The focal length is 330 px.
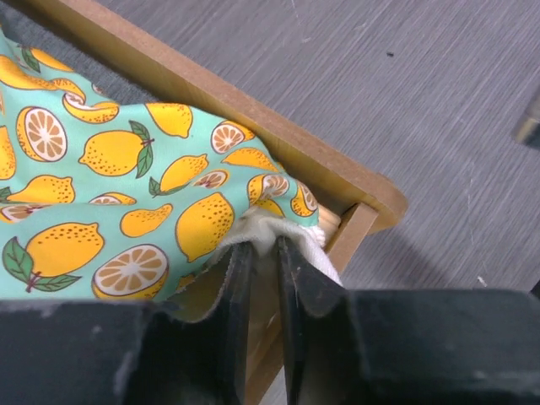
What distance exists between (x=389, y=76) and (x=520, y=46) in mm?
116

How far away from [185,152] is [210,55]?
5.96 inches

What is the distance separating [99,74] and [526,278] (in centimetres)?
32.3

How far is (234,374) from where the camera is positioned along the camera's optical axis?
2.88 inches

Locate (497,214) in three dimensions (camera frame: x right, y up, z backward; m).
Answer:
(0.172, -0.008, -0.249)

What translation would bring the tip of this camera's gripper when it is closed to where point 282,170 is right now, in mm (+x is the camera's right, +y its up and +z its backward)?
(9, 34, -9)

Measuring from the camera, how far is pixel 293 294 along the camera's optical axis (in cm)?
8.4

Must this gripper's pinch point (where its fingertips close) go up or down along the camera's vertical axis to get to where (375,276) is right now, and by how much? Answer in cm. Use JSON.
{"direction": "down", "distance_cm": 3.4}

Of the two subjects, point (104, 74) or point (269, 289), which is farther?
point (104, 74)

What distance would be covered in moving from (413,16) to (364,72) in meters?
0.07

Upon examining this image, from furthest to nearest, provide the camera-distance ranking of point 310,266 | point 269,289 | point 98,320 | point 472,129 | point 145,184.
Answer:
1. point 472,129
2. point 145,184
3. point 269,289
4. point 310,266
5. point 98,320

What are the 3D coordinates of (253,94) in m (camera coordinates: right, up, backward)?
(-0.014, 0.088, -0.267)

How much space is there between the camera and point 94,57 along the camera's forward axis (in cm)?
20.4

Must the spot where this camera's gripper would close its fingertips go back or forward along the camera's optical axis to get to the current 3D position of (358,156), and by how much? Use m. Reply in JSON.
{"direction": "forward", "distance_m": 0.108}

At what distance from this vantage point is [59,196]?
0.480 ft

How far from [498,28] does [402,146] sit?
141 mm

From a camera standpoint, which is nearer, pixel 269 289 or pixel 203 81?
pixel 269 289

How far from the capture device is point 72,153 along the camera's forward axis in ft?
0.47

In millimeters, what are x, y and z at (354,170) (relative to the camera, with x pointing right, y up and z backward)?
(37, 15, -147)

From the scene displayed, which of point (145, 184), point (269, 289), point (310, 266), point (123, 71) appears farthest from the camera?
point (123, 71)

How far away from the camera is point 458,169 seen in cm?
25.6

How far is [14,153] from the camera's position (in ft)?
0.46

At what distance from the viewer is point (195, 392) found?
0.05 m

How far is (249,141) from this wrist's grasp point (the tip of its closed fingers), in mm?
50

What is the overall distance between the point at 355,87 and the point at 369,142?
4.8cm

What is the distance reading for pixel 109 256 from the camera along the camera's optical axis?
0.393 feet

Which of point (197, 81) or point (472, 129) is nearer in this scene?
point (197, 81)
